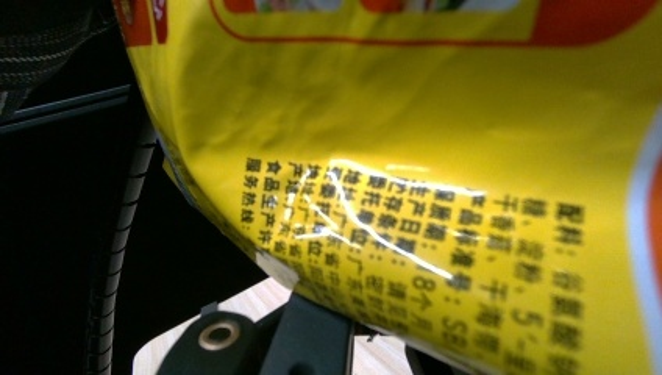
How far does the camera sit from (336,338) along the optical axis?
62 millimetres

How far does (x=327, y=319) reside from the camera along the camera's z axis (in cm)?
6.5
